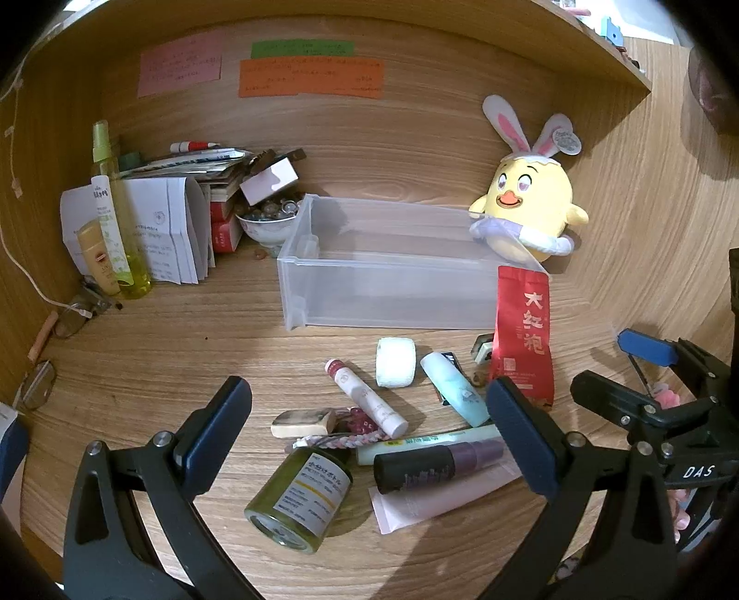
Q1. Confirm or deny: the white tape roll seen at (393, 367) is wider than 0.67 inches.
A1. Yep.

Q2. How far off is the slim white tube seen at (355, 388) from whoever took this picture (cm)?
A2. 19.3

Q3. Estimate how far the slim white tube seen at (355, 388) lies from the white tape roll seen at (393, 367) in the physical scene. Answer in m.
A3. 0.032

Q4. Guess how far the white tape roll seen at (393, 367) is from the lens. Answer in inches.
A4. 7.9

